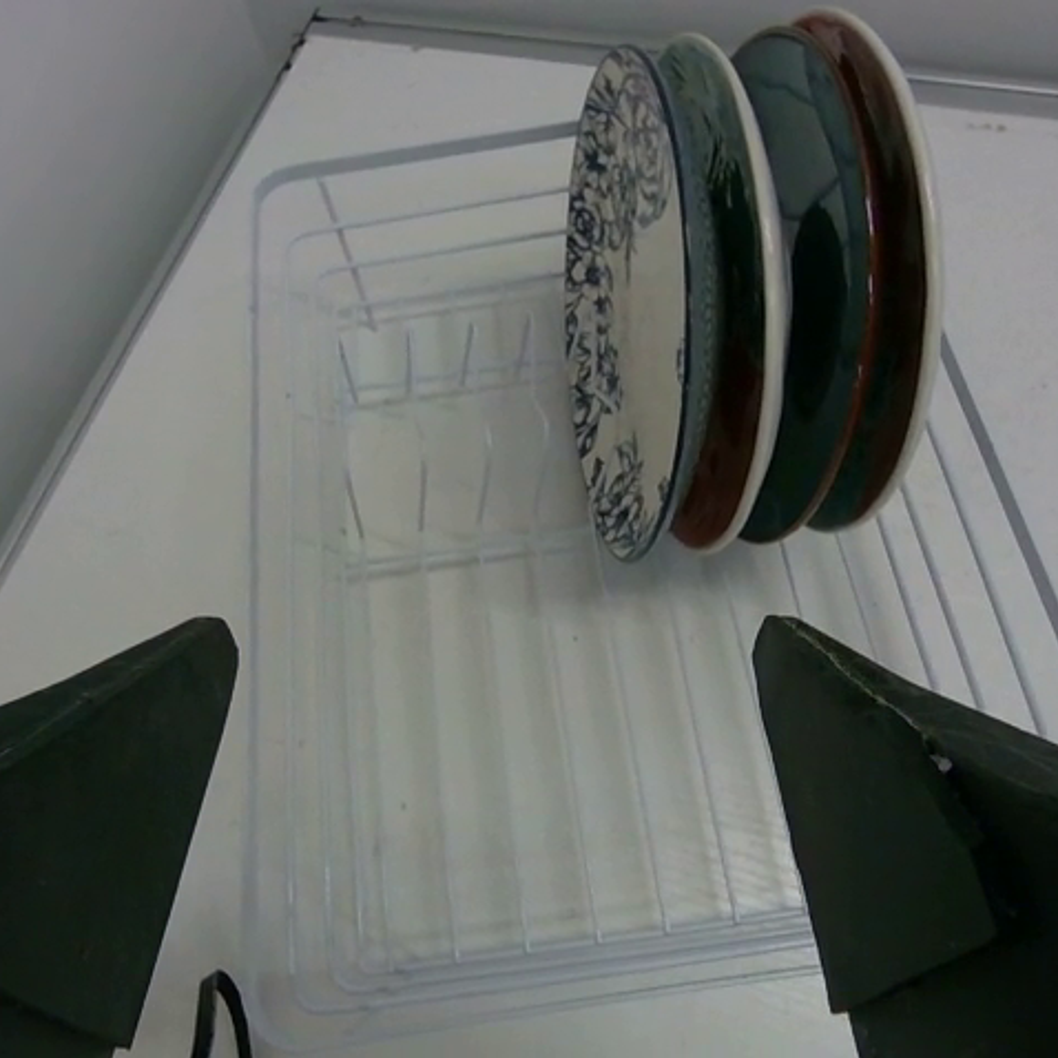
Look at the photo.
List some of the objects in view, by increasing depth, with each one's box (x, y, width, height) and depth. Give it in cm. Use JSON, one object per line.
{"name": "dark green plate", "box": [733, 27, 144, 515], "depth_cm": 29.1}
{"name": "brown plate", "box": [797, 11, 144, 520], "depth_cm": 29.9}
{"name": "white floral plate", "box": [564, 46, 158, 516], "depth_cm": 35.8}

